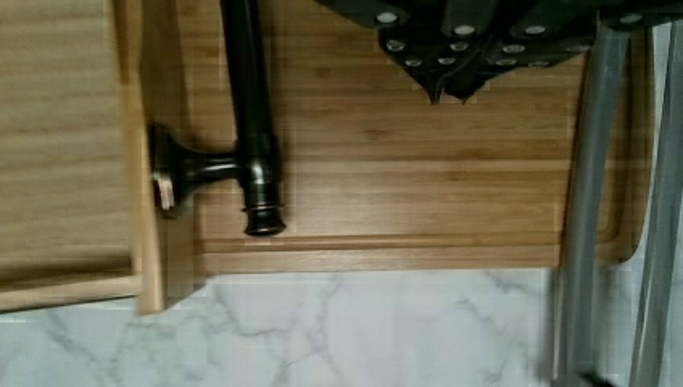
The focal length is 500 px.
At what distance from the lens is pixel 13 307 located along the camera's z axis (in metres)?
0.26

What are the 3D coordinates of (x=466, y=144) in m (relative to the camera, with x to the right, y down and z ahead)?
(0.083, -0.031, 0.352)

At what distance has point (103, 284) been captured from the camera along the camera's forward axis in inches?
10.00

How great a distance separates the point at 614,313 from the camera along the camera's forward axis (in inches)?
14.60

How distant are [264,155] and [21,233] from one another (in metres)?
0.19

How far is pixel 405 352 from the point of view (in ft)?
1.20

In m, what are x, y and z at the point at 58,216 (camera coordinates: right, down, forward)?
(-0.197, 0.019, 0.339)

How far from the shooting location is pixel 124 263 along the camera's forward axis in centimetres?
33.4

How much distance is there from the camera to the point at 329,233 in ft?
1.14

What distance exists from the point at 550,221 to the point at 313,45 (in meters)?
0.21

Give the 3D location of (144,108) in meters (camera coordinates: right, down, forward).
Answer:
(-0.105, -0.041, 0.255)

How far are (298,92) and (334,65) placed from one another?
1.25 inches

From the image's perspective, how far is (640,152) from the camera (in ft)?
1.17

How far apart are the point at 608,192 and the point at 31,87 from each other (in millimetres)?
409

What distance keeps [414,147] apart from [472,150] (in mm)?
41

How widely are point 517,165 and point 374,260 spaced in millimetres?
122

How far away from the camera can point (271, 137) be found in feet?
0.94

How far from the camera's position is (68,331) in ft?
1.17
